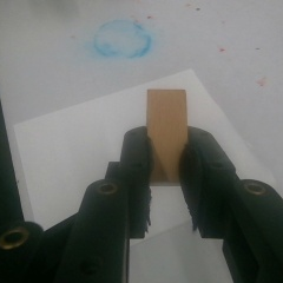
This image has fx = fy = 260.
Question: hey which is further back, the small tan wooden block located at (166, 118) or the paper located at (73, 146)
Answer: The paper

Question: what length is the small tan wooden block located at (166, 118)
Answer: 3.6cm

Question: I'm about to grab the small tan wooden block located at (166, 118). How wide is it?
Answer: 1.5cm

